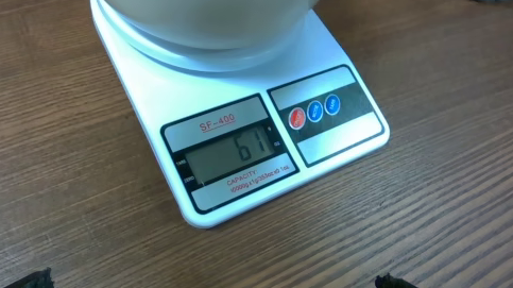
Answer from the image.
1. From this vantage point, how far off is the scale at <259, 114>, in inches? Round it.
around 8 in
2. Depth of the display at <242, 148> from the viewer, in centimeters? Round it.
around 20 cm
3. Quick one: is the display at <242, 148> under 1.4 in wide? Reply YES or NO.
YES
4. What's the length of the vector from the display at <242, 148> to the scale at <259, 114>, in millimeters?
around 26 mm
